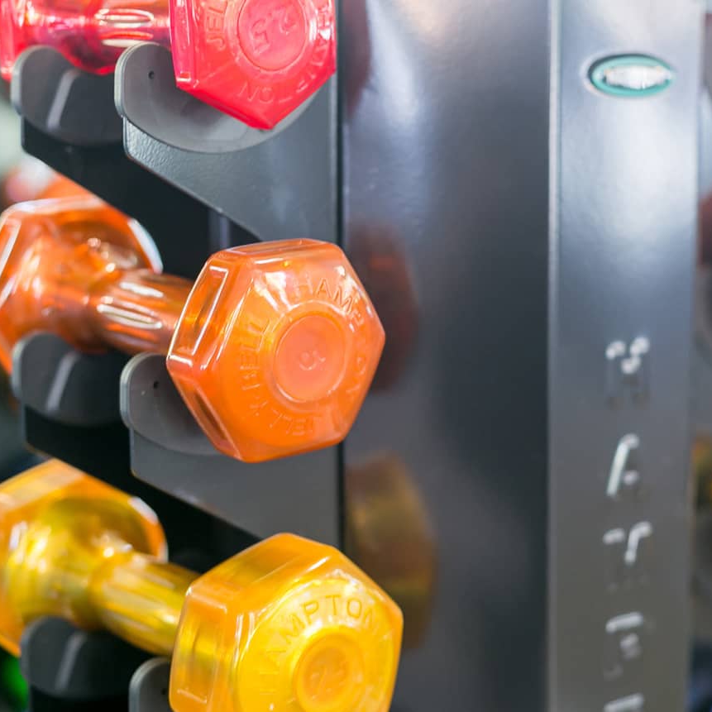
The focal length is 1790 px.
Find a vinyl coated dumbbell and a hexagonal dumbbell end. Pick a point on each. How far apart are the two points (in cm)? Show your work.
Vinyl coated dumbbell: at (213, 330), depth ≈ 59.3 cm
Hexagonal dumbbell end: at (275, 349), depth ≈ 60.1 cm
Offset across the image ≈ 2.0 cm
Depth offset = 60.1 - 59.3 = 0.8 cm
Total distance = sqrt(offset across the image^2 + depth offset^2) = sqrt(2.0^2 + 0.8^2) = 2.2 cm
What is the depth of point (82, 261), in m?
0.68
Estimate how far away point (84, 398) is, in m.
0.67
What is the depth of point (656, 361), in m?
0.70
